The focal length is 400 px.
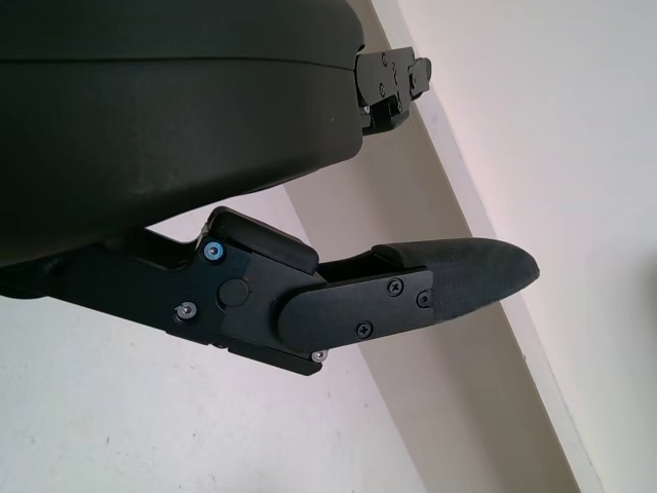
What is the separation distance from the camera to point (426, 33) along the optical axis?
1.473 feet

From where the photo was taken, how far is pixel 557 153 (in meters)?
0.486

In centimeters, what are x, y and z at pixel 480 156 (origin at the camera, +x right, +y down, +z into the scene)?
(18.8, -10.6, 49.2)

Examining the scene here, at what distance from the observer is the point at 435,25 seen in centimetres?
44.7

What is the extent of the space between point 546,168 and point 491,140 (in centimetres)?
8.0

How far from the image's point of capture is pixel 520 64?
0.456 m

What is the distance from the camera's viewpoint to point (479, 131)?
482 mm

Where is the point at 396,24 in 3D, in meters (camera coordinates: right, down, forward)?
(0.074, -0.236, 0.432)

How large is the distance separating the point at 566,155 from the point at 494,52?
15.2cm

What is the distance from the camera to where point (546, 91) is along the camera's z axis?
0.463m

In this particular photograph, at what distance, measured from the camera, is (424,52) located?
45.5 centimetres

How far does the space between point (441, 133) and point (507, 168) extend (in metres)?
0.101

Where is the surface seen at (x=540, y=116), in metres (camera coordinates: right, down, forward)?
(0.252, -0.149, 0.473)

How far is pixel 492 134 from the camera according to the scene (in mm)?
482

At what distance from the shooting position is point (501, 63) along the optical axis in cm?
45.7
